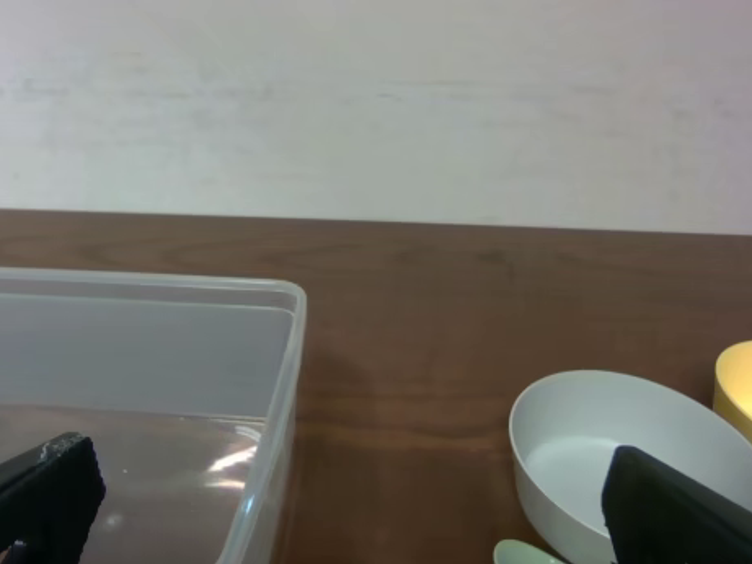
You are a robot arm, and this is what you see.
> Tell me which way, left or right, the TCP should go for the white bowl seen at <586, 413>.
right
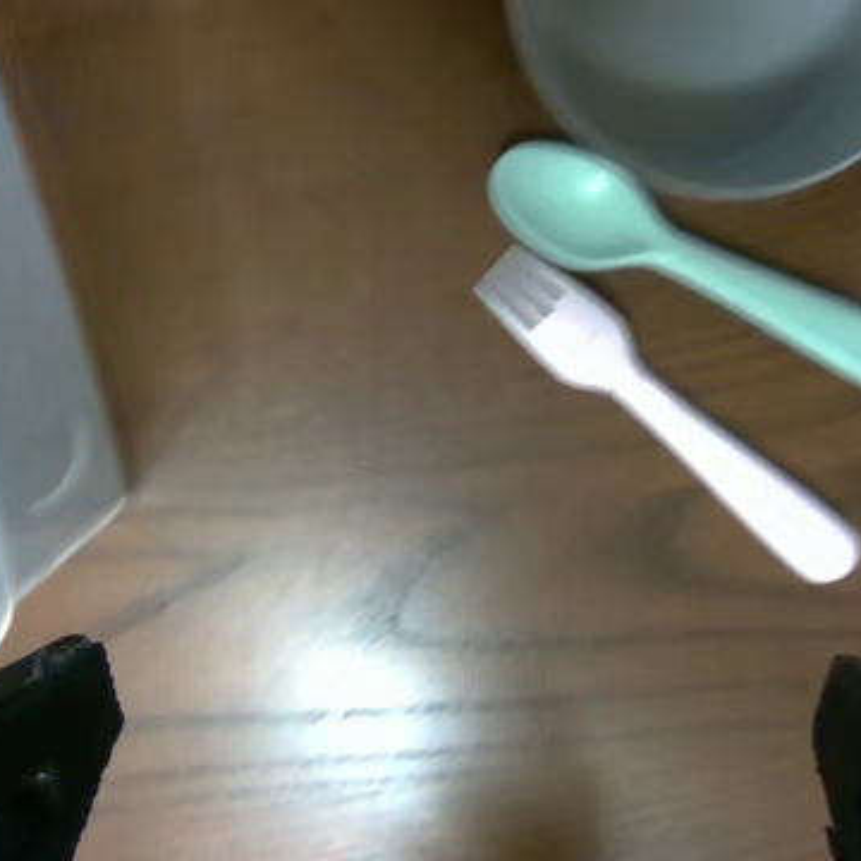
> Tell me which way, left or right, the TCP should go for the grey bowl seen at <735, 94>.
right
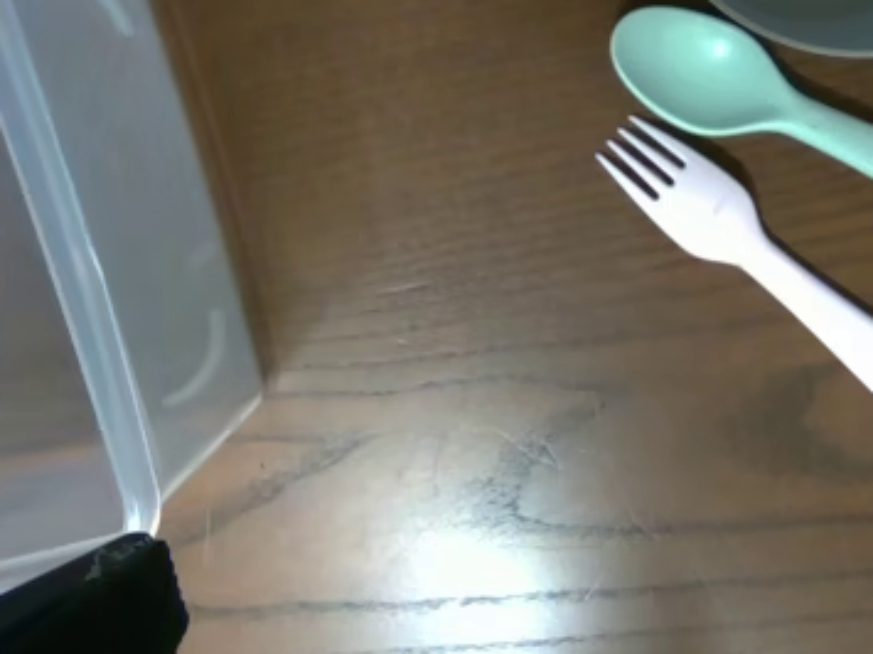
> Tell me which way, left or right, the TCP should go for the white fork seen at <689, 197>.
right
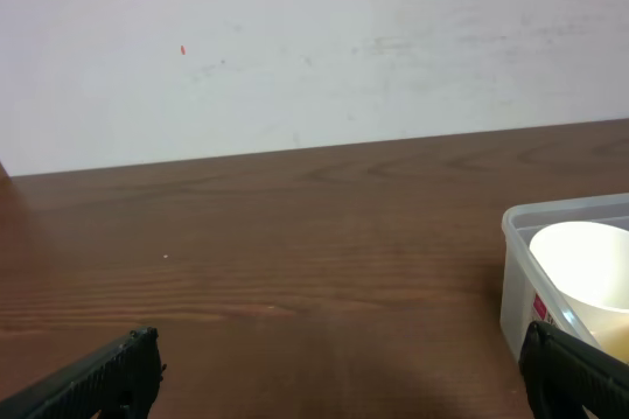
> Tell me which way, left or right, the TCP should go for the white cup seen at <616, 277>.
right
